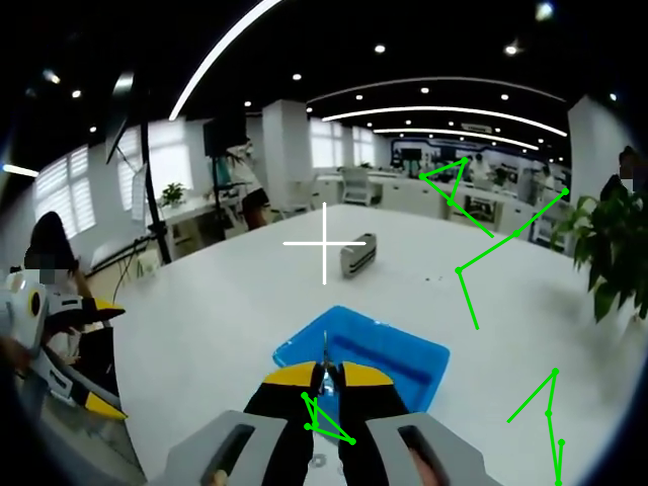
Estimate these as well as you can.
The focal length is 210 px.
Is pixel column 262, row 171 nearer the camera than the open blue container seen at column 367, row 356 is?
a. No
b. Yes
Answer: a.
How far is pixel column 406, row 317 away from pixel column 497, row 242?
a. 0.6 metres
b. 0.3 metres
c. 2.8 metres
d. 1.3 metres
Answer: a.
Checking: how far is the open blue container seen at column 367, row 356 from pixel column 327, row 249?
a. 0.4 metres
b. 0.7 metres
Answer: a.
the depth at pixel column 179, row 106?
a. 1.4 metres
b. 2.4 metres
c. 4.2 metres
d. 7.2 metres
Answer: b.
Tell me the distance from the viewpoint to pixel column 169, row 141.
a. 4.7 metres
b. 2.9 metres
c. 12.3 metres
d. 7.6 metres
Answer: b.
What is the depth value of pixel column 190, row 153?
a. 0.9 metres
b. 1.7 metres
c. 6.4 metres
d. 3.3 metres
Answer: d.
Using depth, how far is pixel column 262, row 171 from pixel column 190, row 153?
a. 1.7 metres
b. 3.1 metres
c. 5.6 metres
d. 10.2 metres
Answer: a.
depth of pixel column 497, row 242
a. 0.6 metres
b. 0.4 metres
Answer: a.
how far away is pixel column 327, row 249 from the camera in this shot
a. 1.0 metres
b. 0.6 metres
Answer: b.
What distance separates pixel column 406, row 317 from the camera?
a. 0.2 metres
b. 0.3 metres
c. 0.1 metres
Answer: b.
